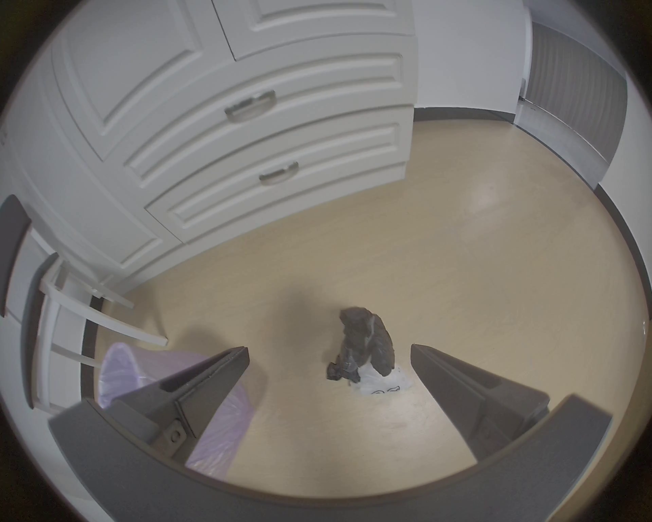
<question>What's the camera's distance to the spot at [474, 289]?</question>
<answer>about 338 mm</answer>
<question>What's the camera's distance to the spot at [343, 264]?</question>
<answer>about 438 mm</answer>
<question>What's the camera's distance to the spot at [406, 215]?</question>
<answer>about 484 mm</answer>
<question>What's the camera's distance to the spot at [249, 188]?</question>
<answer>about 439 mm</answer>
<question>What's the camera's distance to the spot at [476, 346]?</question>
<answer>about 278 mm</answer>
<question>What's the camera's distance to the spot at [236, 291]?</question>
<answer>about 458 mm</answer>
